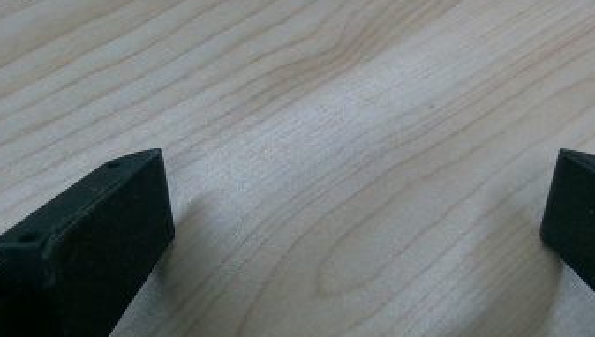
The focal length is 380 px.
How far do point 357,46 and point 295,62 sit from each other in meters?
0.020

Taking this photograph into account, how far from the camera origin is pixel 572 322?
3.28 inches

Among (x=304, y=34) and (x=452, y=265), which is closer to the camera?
(x=452, y=265)

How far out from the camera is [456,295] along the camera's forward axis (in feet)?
0.287

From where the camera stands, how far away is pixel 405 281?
0.090 meters

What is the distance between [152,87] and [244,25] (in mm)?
35

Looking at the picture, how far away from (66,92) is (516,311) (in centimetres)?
13.5

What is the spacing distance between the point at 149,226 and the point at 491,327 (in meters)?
0.078

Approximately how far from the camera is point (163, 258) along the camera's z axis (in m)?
0.096

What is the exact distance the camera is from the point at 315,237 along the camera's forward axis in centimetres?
9.5

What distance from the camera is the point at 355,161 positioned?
0.102m

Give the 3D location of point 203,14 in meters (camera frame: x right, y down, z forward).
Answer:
(-0.030, -0.050, 0.126)

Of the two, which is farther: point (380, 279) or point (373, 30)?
point (373, 30)

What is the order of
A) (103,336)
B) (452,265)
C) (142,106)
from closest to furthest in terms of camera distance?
1. (103,336)
2. (452,265)
3. (142,106)

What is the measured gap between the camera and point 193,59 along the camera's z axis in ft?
0.392

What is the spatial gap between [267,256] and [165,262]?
25 mm

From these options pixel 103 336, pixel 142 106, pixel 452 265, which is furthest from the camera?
pixel 142 106

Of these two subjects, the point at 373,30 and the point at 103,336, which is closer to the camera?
the point at 103,336

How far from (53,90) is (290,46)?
7.1cm

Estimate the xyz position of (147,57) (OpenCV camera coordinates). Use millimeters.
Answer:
(-46, -34, 121)

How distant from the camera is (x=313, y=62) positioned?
0.116 meters

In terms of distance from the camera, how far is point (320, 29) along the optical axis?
4.76 inches

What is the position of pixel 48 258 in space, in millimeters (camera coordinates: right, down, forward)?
(-34, 12, 55)
